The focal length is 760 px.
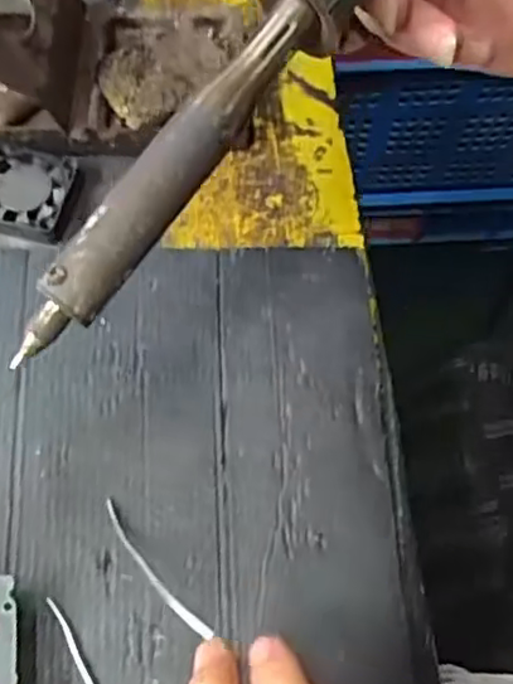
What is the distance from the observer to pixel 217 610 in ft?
0.912

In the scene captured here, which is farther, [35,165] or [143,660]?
[35,165]

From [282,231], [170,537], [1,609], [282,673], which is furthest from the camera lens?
[282,231]

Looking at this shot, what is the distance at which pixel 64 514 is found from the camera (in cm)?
29.2

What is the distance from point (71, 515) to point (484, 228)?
758mm

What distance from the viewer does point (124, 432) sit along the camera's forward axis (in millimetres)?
304

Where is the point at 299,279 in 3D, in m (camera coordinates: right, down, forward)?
(0.018, -0.027, 0.332)

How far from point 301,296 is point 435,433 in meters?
0.113

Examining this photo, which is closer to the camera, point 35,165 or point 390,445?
point 390,445

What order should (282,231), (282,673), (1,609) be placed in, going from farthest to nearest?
(282,231), (1,609), (282,673)

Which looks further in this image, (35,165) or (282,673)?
(35,165)

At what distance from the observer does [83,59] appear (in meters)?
0.348

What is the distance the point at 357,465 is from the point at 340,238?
4.13 inches

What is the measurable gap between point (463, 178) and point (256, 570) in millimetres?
672

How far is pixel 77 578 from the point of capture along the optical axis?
28.2 centimetres

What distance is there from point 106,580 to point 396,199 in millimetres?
676

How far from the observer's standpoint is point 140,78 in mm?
356

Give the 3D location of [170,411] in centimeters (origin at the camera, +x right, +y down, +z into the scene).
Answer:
(-3.5, 2.8, 30.7)

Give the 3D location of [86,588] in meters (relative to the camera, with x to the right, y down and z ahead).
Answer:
(-0.064, 0.093, 0.280)

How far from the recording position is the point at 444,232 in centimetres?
93.5

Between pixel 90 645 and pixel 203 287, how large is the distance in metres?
0.152

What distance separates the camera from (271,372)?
0.315 m

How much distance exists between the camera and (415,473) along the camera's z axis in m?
0.377
